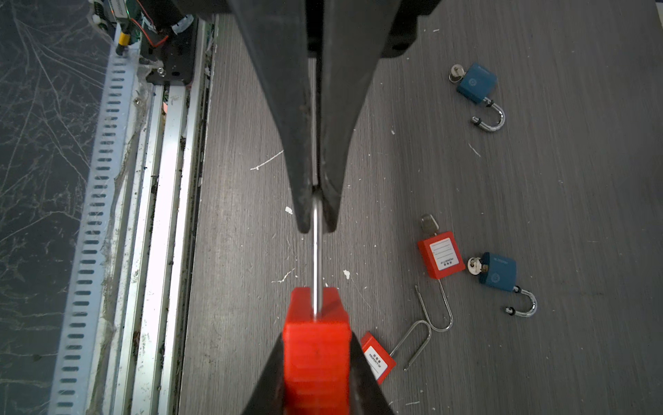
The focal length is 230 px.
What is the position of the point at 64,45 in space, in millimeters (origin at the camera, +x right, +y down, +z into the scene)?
(-357, -217, 329)

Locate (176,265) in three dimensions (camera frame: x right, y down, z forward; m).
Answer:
(-0.173, 0.065, 0.287)

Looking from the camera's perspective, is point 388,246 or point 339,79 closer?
point 339,79

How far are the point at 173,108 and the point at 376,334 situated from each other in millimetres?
386

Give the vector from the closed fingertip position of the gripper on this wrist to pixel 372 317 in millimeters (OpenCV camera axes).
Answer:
(68, 75, 189)

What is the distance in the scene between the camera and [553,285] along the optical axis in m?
0.30

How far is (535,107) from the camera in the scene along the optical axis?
1.123 feet

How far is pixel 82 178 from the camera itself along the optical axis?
0.30m

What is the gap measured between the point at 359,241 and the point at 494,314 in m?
0.19

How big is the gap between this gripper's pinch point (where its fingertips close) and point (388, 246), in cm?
22.6

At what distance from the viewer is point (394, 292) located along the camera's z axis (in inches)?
11.41

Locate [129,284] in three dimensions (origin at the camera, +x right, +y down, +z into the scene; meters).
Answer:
(-0.225, 0.085, 0.280)

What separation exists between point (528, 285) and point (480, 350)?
10.2 cm

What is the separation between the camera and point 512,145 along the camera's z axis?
13.01 inches

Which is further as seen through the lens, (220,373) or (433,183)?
(433,183)

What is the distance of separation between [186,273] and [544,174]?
0.50m

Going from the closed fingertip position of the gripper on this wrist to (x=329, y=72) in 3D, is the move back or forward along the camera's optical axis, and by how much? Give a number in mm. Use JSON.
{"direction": "back", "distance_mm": 30}

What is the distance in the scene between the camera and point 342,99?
68 mm

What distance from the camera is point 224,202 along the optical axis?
30.4cm

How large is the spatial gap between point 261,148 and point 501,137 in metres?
0.34

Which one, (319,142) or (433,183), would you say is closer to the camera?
(319,142)

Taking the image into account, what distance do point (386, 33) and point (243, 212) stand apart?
270mm

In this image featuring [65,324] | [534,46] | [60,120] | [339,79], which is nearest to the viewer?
[339,79]

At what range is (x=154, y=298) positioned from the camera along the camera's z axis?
0.28m

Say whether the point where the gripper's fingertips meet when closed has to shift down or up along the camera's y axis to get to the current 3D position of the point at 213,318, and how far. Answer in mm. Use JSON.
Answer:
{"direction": "down", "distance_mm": 72}

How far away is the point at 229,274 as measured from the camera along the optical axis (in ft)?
0.95

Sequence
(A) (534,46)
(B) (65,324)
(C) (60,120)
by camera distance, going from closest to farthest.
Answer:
(B) (65,324)
(C) (60,120)
(A) (534,46)
